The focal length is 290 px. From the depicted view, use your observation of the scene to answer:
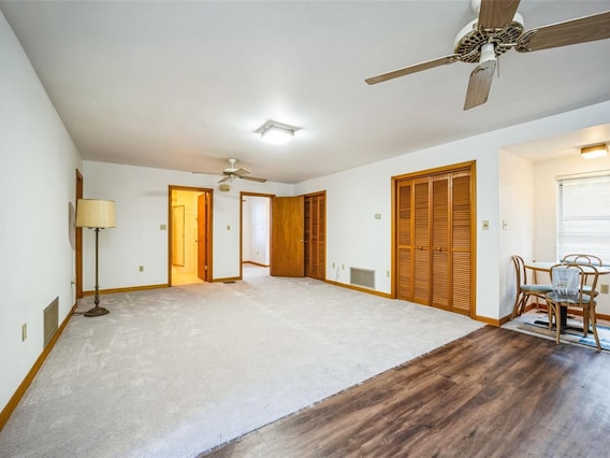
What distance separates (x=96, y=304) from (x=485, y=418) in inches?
183

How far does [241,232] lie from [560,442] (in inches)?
234

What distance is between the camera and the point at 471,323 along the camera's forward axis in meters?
3.52

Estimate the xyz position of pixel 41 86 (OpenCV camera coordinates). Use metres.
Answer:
(-2.20, -1.19, 2.48)

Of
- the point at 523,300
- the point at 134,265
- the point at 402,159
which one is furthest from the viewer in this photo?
the point at 134,265

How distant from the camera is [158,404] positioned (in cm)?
191

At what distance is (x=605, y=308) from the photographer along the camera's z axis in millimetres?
3666

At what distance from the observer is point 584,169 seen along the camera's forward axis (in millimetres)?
3809

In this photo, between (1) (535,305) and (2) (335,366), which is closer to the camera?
(2) (335,366)

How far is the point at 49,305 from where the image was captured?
2.76 meters

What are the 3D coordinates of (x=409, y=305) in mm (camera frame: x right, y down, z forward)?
(1582, 1157, 4297)

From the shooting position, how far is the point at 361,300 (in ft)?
15.3

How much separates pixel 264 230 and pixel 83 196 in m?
4.77

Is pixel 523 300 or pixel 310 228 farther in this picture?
pixel 310 228

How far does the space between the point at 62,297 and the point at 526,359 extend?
4.80 metres

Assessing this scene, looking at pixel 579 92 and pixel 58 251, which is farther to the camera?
pixel 58 251

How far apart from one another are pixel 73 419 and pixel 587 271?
4.83 m

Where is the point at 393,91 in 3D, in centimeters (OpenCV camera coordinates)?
(77, -119, 249)

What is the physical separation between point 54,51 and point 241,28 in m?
1.37

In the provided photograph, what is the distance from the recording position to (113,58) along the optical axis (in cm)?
210

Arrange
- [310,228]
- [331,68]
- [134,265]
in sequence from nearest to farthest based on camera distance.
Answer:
[331,68] < [134,265] < [310,228]

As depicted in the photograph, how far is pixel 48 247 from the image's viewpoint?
274cm

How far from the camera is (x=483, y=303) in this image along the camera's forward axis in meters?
3.58
